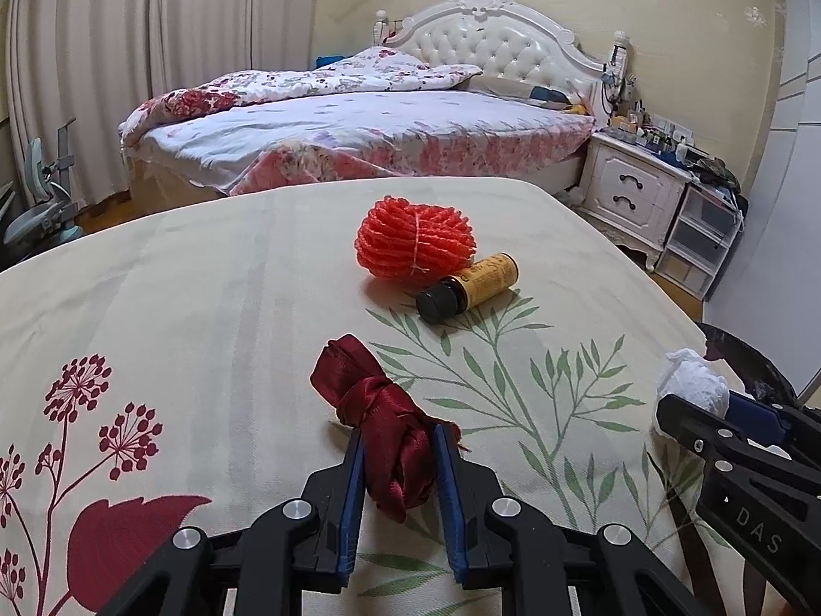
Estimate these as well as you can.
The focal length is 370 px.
With scissors working down from the picture's top, which of the white nightstand near (633, 193) or the black cap near (436, 304) do they reach first?
the white nightstand

If you crop this photo a little at a time from the bottom edge, which of the black cap near (436, 304) or the white nightstand near (633, 193) gets cut off first?
the black cap

Were the wrist camera rolled upside down about its lens axis, would the yellow label near (490, 276) show up to the left or right of the white nightstand near (633, 193)?
right

In pixel coordinates with the origin at the top-left and y increasing downward, which has the larger y value: the yellow label near (490, 276) or the knotted dark red ribbon near (350, 379)?
the knotted dark red ribbon

Someone faces the lens and wants the white nightstand near (633, 193). Starting from the black cap near (436, 304), which way should they reach, their right or left?
left

Looking at a see-through print of this image from the printed side, is the knotted dark red ribbon near (350, 379) to the right or left of the yellow label near (490, 276)?
left

